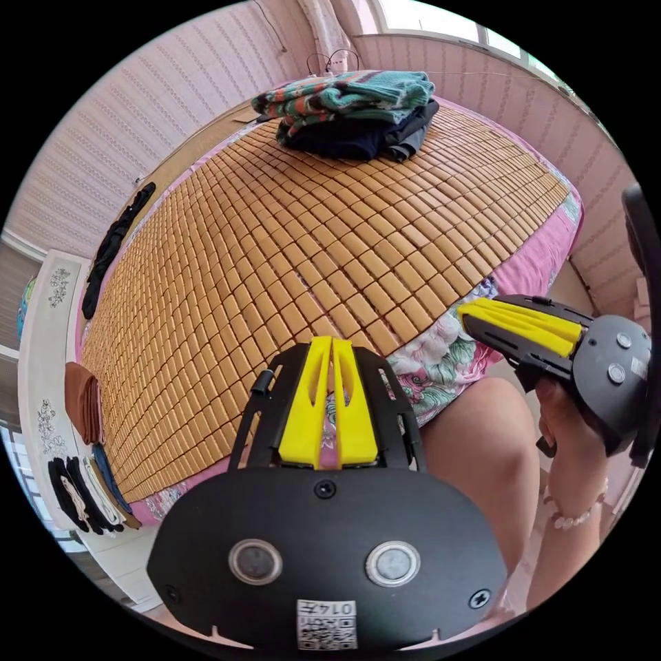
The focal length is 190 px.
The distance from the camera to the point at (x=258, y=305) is 10.5 inches.
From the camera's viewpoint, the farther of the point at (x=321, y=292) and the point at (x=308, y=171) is the point at (x=308, y=171).
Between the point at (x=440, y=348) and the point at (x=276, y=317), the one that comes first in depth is the point at (x=440, y=348).
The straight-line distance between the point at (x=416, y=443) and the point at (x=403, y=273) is 8.7 inches.
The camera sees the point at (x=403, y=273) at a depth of 9.3 inches.
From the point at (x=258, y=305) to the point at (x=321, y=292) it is 3.8 inches.
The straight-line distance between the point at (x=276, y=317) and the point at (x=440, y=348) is 8.5 inches.
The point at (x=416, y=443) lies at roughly 2.5 inches from the camera.
